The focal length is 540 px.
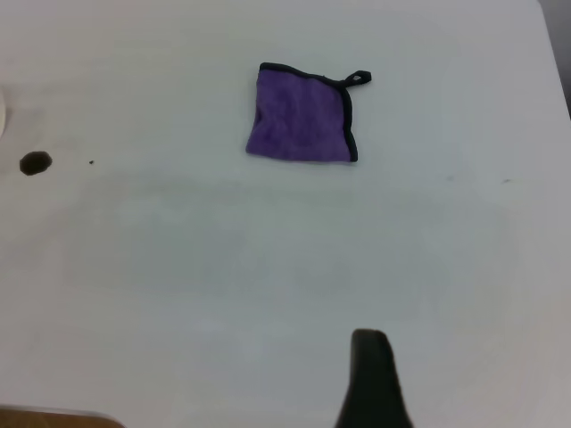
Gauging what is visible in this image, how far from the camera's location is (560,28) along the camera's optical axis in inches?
30.55

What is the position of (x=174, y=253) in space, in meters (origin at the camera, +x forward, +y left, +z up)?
(0.512, 0.100, -0.033)

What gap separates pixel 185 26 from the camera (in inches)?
25.96

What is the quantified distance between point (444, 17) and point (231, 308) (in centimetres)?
45.9

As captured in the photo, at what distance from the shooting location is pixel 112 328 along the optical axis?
18.74 inches

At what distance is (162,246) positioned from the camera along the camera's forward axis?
1.691ft

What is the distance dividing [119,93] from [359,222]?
30.1cm

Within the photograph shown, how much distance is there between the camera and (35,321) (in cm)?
47.7

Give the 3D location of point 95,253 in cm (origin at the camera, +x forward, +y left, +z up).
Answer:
(51.0, 17.2, -3.3)

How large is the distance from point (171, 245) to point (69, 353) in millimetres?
128

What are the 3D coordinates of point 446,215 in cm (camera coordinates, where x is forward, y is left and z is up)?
(54.4, -16.6, 0.3)

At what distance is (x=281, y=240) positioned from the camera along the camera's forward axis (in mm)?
523

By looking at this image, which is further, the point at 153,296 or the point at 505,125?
the point at 505,125

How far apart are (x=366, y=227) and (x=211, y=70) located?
26.0cm

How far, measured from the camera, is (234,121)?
1.941 ft

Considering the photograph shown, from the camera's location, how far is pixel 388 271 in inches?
20.14

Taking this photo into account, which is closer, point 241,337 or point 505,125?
point 241,337

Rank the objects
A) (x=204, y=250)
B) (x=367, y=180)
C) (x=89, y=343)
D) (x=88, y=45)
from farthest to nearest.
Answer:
(x=88, y=45)
(x=367, y=180)
(x=204, y=250)
(x=89, y=343)

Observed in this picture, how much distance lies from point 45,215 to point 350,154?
308 mm

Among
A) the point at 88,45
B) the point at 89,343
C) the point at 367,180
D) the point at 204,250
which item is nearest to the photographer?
the point at 89,343

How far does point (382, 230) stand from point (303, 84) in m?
0.189

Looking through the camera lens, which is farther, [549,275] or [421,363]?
[549,275]

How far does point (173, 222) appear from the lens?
529 millimetres
